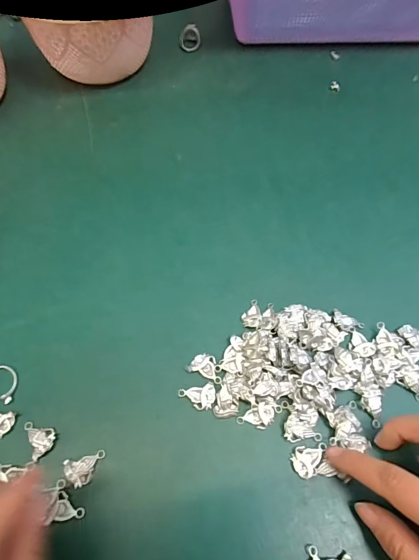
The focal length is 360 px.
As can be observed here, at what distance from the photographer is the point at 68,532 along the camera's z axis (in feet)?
0.650

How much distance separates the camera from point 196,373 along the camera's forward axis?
238 millimetres

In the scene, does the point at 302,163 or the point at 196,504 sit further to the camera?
the point at 302,163

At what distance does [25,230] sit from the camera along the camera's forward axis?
293mm

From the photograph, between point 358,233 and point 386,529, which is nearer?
point 386,529

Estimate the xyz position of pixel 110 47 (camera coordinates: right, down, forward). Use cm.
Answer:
(-9.3, -21.7, 33.7)

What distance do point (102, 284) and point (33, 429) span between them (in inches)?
4.10

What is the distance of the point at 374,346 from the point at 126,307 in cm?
17.4

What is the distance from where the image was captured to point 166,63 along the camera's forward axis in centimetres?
40.7

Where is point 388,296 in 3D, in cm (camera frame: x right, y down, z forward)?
(13.3, 1.3, 27.0)

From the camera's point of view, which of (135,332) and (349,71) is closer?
(135,332)

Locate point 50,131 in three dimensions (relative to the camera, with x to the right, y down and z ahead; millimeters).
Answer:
(-155, -145, 352)

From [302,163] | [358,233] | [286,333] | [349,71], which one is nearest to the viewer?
[286,333]

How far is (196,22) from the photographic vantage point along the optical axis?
428mm

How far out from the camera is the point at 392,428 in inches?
8.02

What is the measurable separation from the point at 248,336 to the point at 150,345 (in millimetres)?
67

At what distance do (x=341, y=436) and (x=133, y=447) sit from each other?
0.412 feet

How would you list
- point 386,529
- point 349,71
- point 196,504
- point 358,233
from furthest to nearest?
point 349,71
point 358,233
point 196,504
point 386,529

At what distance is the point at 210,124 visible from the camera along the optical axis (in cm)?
35.6

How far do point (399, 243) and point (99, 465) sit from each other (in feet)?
0.887

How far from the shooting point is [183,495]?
0.688 ft

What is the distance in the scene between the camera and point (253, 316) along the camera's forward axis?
0.255 m

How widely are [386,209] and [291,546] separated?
257mm
